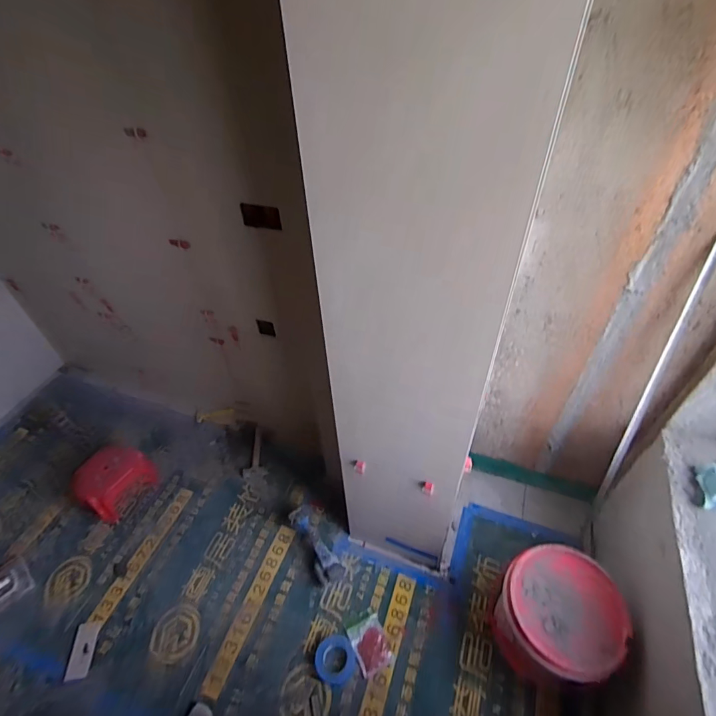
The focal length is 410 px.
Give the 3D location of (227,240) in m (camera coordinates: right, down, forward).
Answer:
(-0.441, -0.396, 1.396)

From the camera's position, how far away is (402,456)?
1071 millimetres

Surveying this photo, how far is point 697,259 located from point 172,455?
1924 mm

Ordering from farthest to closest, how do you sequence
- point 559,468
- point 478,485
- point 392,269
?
point 478,485, point 559,468, point 392,269

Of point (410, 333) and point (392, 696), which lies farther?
point (392, 696)

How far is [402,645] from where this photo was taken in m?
1.321

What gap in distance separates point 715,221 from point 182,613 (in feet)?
5.948

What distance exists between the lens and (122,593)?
1.408m

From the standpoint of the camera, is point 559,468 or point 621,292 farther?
point 559,468

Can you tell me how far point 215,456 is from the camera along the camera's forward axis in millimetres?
1842

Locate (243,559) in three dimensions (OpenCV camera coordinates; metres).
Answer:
(-0.417, 0.734, 1.504)

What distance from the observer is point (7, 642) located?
1268 millimetres

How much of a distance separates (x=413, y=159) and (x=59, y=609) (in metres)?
1.713

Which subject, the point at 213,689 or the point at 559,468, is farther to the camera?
the point at 559,468

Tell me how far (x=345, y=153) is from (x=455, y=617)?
1.441 meters

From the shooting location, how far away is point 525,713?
119.1 centimetres

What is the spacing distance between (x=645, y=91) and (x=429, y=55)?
536mm

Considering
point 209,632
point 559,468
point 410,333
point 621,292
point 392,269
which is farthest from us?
point 559,468

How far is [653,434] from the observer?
1253mm

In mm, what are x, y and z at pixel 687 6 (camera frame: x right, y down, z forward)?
(540, -574, 678)

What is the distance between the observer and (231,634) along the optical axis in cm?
133.5

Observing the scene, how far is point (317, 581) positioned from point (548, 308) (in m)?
1.174

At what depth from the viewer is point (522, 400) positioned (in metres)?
1.394
